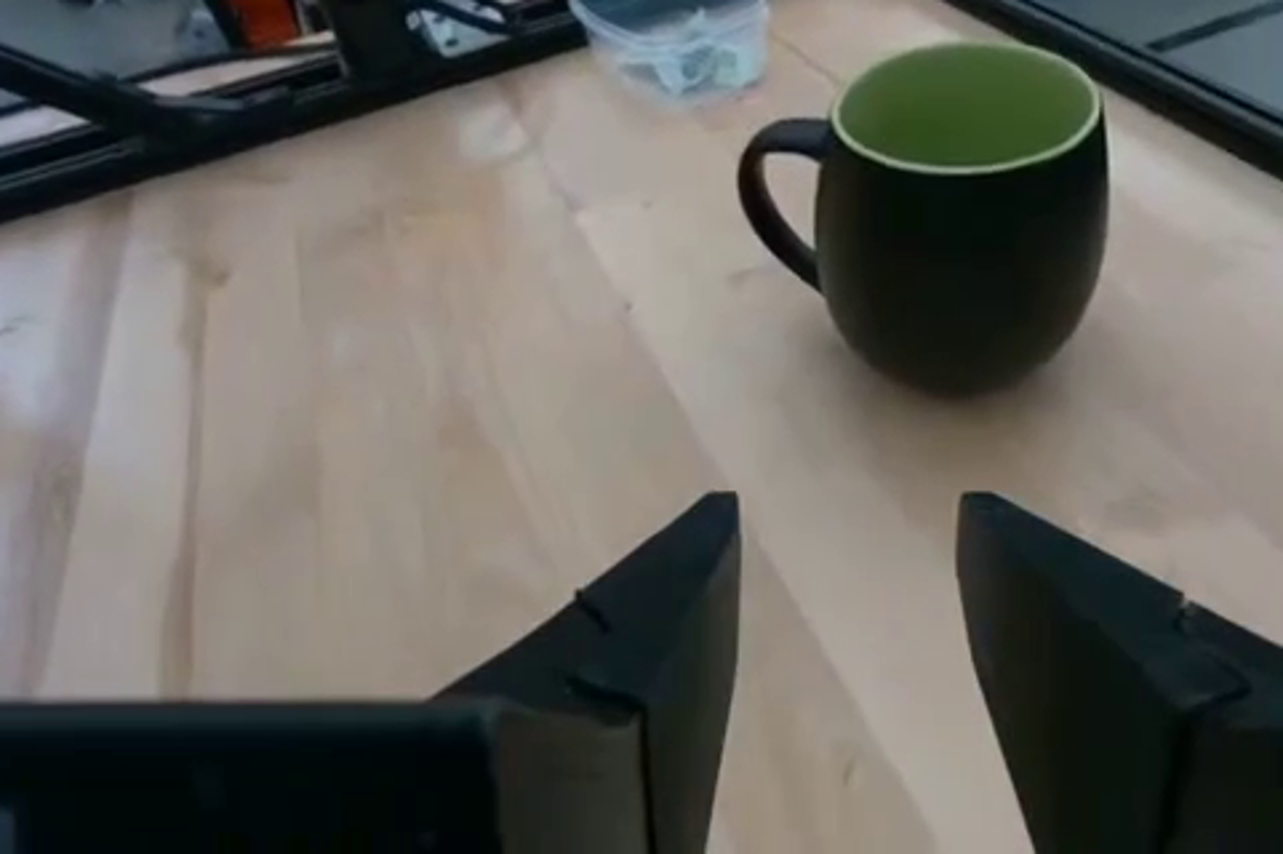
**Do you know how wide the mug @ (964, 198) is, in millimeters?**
104 mm.

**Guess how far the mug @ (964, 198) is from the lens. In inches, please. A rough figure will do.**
10 in.

